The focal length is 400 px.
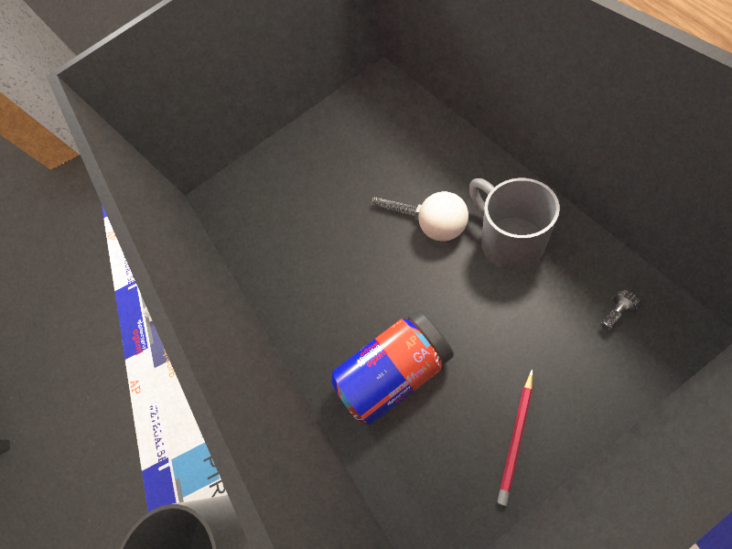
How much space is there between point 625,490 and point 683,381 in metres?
0.20

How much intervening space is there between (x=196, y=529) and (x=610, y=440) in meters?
0.41

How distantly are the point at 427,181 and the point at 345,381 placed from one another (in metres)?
0.28

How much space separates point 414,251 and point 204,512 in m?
0.34

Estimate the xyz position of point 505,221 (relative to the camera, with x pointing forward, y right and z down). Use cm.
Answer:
(47.6, 16.5, -6.2)

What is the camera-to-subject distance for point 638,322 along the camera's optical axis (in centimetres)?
40.5

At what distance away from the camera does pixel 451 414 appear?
1.336 ft

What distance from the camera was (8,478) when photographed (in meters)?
1.42

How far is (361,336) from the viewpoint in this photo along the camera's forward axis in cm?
46.1

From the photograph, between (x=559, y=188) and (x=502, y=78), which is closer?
(x=502, y=78)

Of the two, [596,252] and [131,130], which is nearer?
[596,252]

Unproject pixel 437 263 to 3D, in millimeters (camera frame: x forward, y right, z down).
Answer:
(478, 85, -14)

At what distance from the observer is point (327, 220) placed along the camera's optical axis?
537 mm

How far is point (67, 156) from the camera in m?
2.04

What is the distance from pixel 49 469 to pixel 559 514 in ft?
5.68

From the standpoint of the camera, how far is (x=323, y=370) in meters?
0.46

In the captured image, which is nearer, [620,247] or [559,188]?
[620,247]

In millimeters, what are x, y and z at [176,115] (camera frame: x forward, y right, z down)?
(519, -244, -204)

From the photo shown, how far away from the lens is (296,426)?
0.35 metres

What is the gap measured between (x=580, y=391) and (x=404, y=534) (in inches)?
8.47

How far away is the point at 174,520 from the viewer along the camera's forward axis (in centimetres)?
37.5
